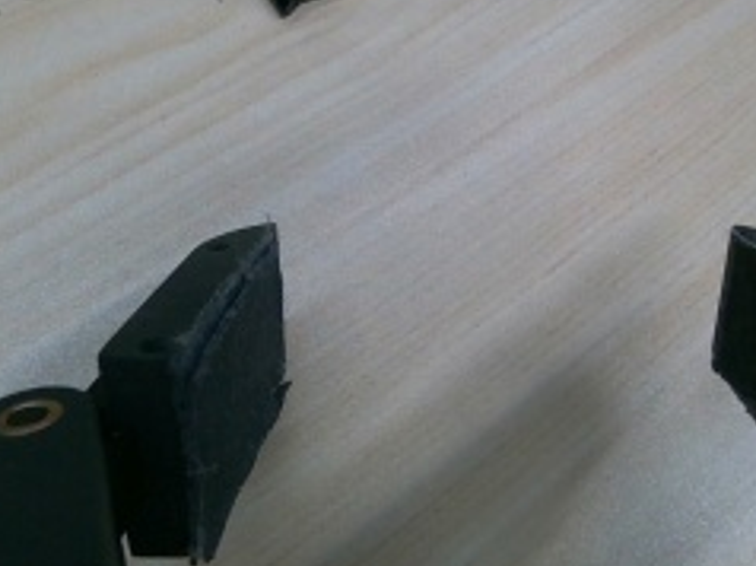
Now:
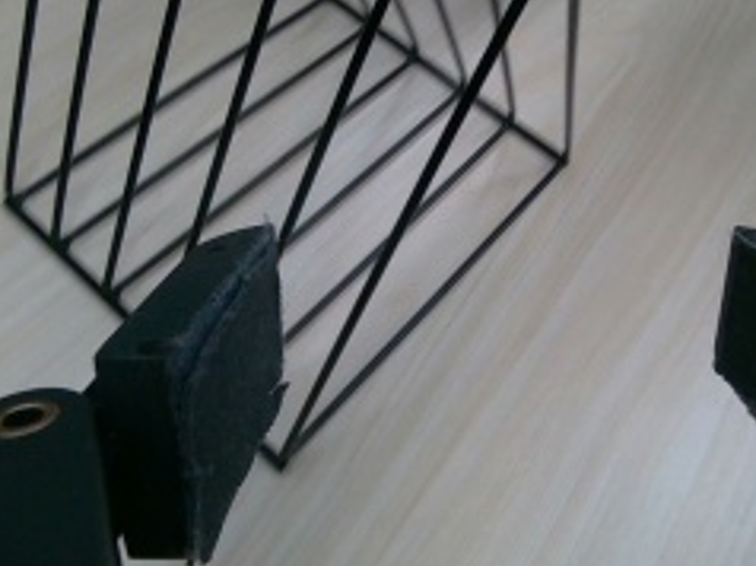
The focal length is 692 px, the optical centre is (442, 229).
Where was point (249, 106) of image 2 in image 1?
out of view
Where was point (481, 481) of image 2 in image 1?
[617, 147]
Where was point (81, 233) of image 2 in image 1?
out of view
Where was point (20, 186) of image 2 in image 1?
out of view
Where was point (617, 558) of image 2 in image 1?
out of view
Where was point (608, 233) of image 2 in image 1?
out of view
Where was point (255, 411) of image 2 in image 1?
on the gripper
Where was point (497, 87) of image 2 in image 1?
out of view
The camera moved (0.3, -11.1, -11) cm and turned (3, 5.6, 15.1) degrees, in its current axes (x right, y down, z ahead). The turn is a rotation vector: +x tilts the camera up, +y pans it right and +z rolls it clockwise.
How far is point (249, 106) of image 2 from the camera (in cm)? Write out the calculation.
Match in image 1: out of view, so can't triangulate
Estimated depth ≈ 33.1 cm
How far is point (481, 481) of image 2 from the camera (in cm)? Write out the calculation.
Match in image 1: (617, 147)
Lens distortion: small
With the camera's turn undone = (617, 147) rotated by (-3, -5.6, -15.1) degrees = (525, 151)
Shift in y = 151 − 481 = -330 px
Pixels from centre = 151 − 229 = -78 px
Depth = (focal length × move down − pixels from centre × move ahead) ÷ shift = (692 × (-11.1) − (-78) × (-11)) ÷ (-330) = (-7681.2 − 858) ÷ (-330) = -8539.2 ÷ (-330) = 25.9 cm
